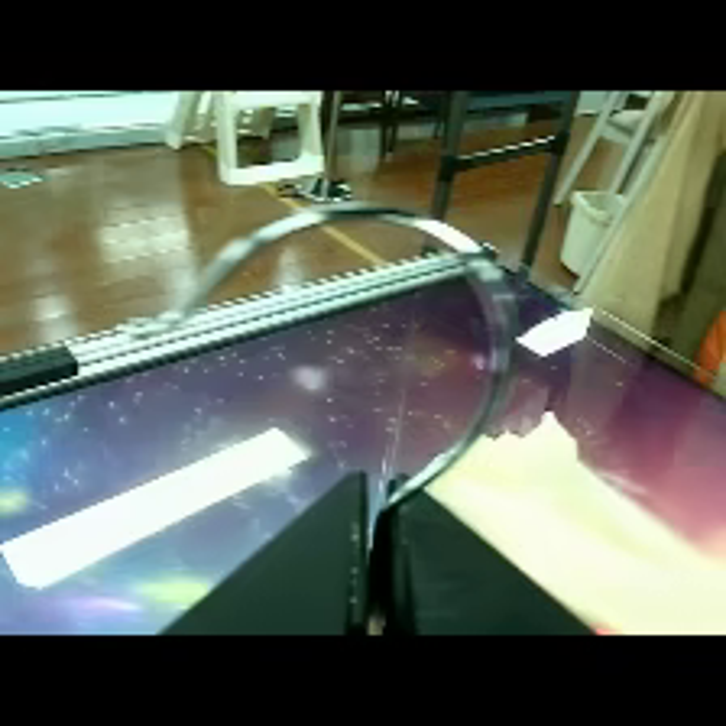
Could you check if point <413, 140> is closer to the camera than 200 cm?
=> nope
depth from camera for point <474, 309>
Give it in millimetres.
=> roughly 1022 mm
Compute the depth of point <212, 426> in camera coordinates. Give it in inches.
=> roughly 30.5 in
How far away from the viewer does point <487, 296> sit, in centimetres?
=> roughly 105.5 cm
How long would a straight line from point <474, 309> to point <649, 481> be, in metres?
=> roughly 0.354 m
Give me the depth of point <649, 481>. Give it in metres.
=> roughly 0.748 m
